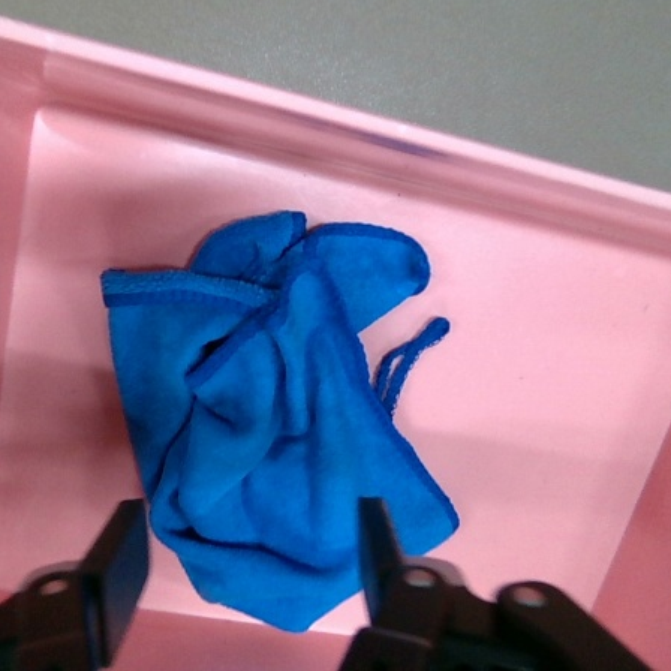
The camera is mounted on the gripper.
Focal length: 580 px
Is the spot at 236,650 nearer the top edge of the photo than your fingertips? no
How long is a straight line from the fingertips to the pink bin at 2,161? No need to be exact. 0.15 meters
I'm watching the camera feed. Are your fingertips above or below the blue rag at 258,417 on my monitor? below
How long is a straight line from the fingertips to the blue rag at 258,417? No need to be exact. 0.05 meters
